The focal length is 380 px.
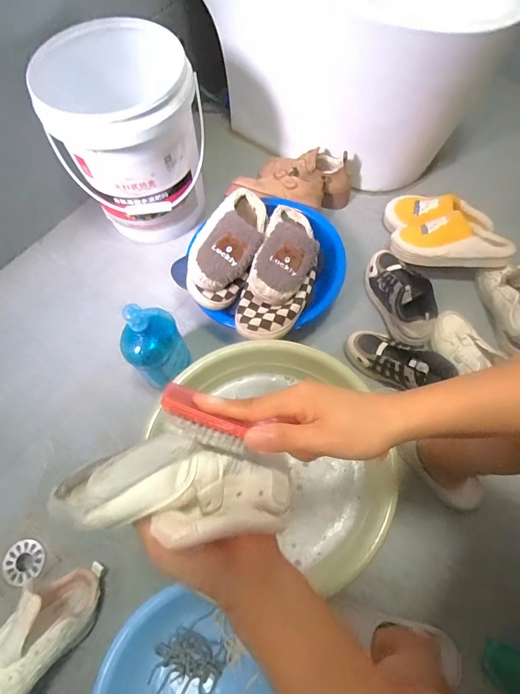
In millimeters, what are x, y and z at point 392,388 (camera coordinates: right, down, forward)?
(273, 86, 787)

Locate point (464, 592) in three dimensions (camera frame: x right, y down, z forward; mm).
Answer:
(358, 430, 664)

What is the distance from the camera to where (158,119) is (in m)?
0.689

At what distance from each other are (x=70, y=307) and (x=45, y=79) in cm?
48.3

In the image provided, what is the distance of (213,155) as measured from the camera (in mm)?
1052

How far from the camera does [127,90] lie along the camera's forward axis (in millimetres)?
883

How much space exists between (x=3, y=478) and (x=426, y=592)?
2.703 ft

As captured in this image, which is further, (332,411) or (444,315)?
(444,315)

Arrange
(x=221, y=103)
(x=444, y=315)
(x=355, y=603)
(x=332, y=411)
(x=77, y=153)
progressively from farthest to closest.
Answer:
(x=221, y=103)
(x=444, y=315)
(x=77, y=153)
(x=355, y=603)
(x=332, y=411)

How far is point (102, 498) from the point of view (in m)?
0.233

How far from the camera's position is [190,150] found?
0.826 m

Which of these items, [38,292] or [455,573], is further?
[38,292]

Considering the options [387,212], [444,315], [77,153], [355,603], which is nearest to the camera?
[355,603]

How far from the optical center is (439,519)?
70.2 centimetres

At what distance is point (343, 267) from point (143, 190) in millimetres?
462

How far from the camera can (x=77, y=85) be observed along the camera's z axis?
0.846m

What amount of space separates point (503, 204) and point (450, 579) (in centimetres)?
95.7

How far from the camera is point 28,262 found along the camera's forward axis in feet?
3.161

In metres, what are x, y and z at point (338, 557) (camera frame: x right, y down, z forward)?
(0.117, 0.313, 0.566)

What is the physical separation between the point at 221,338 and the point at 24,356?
0.446 m

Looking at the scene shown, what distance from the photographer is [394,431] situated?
280mm

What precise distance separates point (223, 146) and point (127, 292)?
0.501 metres

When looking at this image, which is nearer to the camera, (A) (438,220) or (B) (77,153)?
(B) (77,153)
